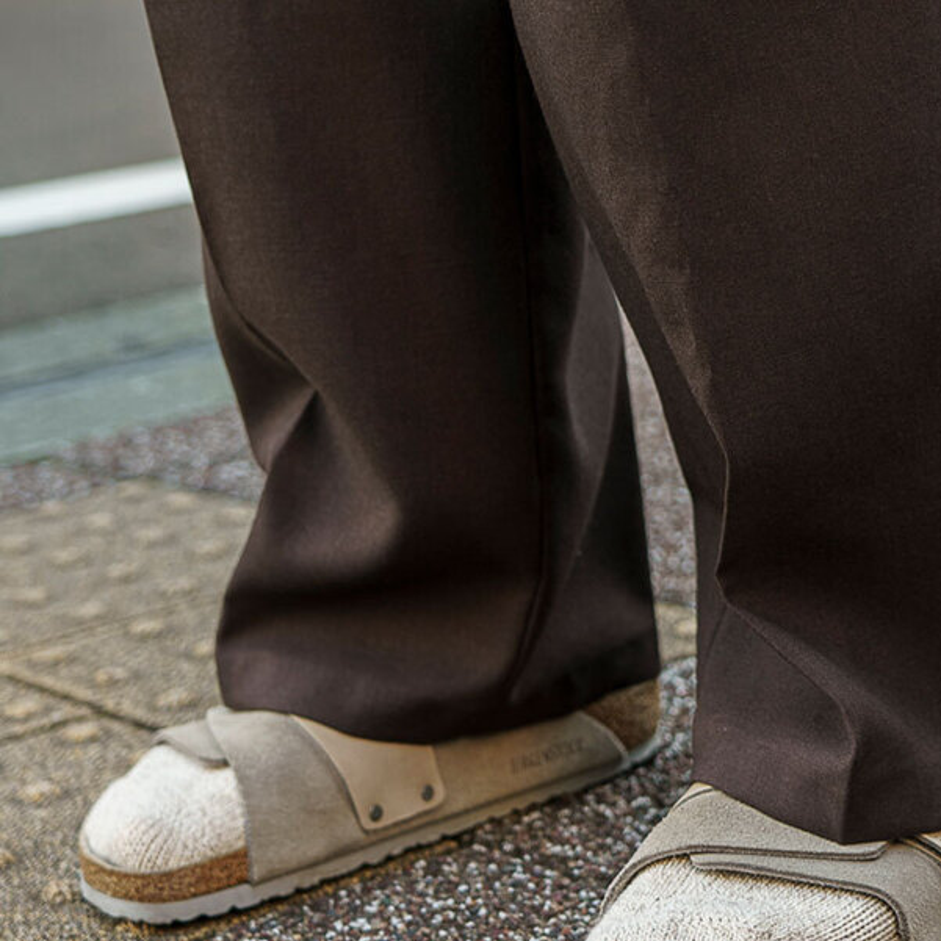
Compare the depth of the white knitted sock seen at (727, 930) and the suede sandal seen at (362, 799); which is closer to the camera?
the white knitted sock
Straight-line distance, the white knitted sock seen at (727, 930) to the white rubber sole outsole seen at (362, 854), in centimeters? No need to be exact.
21 cm
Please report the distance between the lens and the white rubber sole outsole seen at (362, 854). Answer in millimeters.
1034 mm
